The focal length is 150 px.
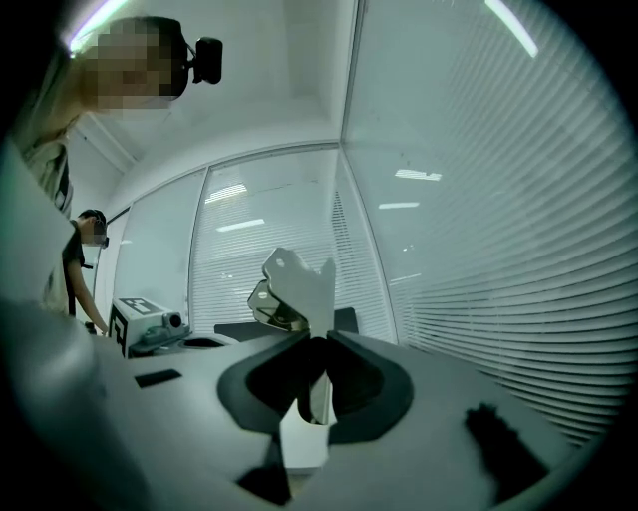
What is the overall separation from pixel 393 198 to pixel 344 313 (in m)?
0.572

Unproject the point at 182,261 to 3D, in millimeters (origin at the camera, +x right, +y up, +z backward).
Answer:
(-854, -55, -749)

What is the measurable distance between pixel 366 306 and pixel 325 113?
1.541 m

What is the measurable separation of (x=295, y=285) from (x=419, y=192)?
1.782ft

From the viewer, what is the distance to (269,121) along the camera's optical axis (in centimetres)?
99.7

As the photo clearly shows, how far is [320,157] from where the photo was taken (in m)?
0.948

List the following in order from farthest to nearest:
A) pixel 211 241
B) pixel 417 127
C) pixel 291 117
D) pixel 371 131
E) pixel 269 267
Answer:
pixel 291 117 → pixel 211 241 → pixel 371 131 → pixel 417 127 → pixel 269 267

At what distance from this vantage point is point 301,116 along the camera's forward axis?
1.018 meters

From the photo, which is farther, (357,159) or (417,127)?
(357,159)

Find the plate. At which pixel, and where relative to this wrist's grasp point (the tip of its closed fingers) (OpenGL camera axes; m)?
(298, 290), offset (-0.010, 0.023, -0.010)

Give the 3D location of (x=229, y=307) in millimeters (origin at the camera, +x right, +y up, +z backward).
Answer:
(-479, -291, -706)

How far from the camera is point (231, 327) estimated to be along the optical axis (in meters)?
0.679

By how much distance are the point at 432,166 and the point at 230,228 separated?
985mm

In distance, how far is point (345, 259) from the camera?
2.561ft

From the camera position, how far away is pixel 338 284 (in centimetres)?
75.2

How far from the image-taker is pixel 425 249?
468mm

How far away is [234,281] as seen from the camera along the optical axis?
2.420 ft

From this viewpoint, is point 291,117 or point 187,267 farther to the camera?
point 291,117
